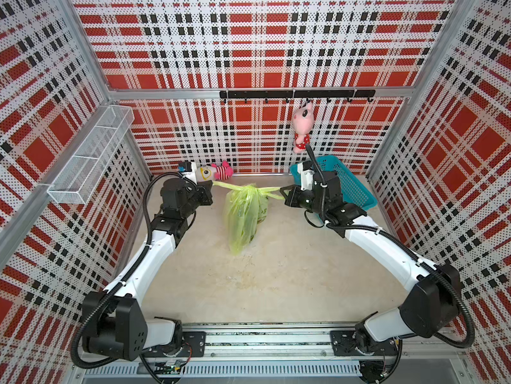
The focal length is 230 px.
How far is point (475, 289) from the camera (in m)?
0.70
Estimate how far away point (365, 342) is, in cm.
65.6
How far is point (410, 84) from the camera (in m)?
0.90
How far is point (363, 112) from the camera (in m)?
1.01
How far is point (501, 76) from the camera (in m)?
0.62
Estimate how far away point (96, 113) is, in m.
0.85
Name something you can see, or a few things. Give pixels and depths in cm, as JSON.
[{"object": "pink hanging plush toy", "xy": [302, 118], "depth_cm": 92.9}, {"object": "pink striped plush toy", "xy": [223, 173], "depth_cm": 116.6}, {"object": "white wire mesh shelf", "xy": [75, 184], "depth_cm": 69.5}, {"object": "black hook rail", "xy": [349, 95], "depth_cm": 90.5}]
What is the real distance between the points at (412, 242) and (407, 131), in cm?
46.7
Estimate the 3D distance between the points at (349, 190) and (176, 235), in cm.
85.1
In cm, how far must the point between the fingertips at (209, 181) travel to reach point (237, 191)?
10.2
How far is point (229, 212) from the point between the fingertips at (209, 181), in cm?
12.9
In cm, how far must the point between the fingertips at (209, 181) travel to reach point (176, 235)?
27.0
